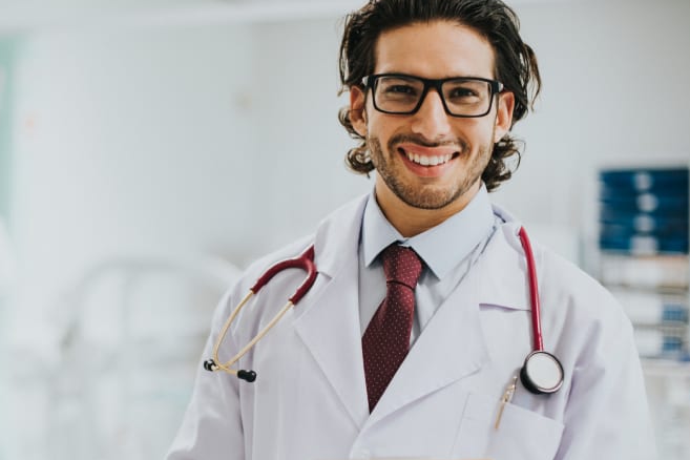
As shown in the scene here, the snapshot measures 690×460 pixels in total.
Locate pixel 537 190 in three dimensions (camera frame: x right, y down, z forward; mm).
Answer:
(957, -196, 4015)

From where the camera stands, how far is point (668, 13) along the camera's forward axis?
3.82m

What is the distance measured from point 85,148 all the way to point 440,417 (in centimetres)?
206

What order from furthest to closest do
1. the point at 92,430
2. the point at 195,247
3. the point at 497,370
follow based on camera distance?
the point at 195,247, the point at 92,430, the point at 497,370

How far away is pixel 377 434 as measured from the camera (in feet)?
3.08

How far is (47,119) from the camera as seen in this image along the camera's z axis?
8.42 ft

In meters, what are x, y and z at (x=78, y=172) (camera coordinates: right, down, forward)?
(-0.88, -0.19, 2.62)

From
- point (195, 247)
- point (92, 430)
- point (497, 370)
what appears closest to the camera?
point (497, 370)

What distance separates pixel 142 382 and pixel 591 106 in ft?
7.84

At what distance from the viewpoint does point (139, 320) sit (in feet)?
9.25

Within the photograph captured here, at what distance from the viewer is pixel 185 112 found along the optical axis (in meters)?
3.01

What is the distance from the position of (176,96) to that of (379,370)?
2.27 m

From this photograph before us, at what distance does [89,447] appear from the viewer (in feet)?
7.67

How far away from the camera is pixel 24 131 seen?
245 centimetres

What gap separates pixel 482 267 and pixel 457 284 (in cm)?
4

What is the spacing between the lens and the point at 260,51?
322cm

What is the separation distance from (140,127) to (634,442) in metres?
2.32

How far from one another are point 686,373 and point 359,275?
1.20 m

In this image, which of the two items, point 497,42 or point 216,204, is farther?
point 216,204

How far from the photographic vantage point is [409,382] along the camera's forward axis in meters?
0.96

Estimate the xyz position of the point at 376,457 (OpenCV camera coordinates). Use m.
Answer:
(0.04, 0.26, 0.93)

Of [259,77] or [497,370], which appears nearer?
[497,370]

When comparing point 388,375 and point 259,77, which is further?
point 259,77
